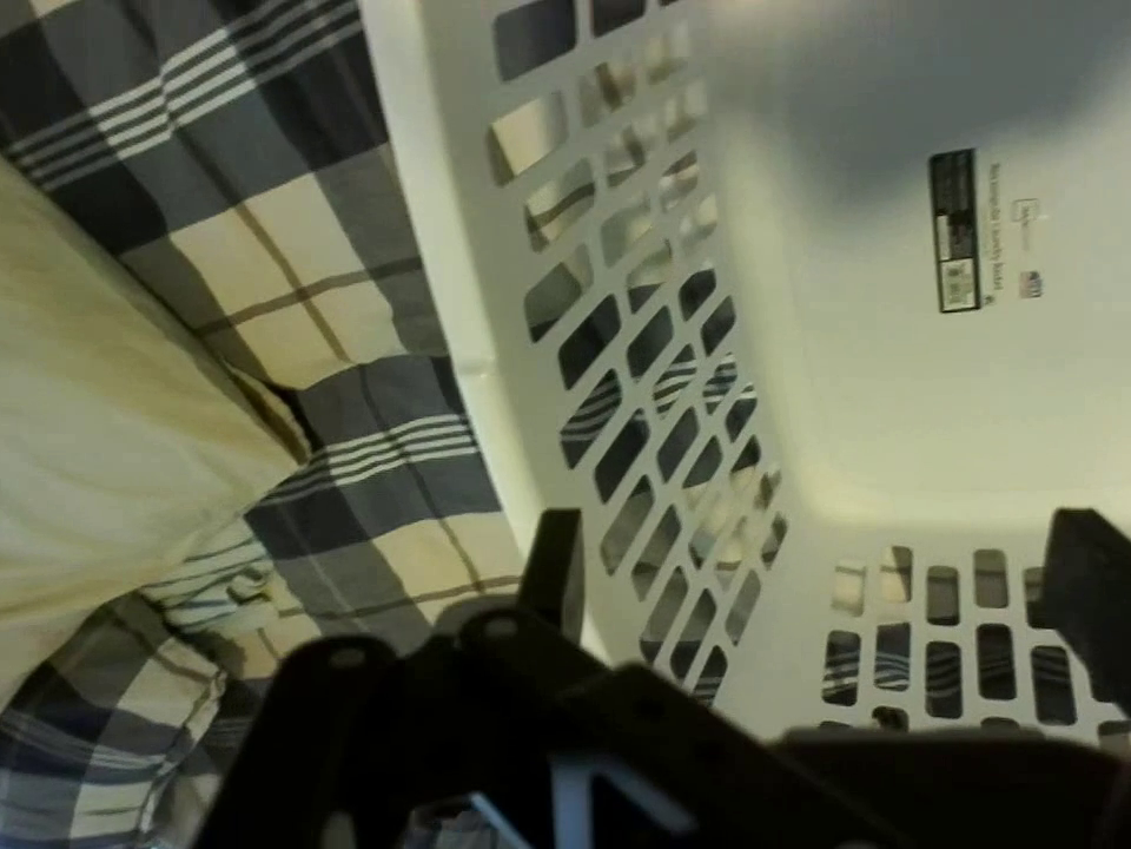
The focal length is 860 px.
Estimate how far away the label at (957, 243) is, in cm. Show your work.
Physical size ≈ 9.6 cm
Opposite edges: (951, 152), (962, 311)
Size in pixels = √((962 - 951)² + (311 - 152)²) = 159 px
Depth = focal length × physical size / size in pixels = 860 × 9.6 / 159 = 51.9 cm
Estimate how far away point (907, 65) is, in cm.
46.4
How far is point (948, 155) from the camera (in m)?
0.484
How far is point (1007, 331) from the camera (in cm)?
53.3
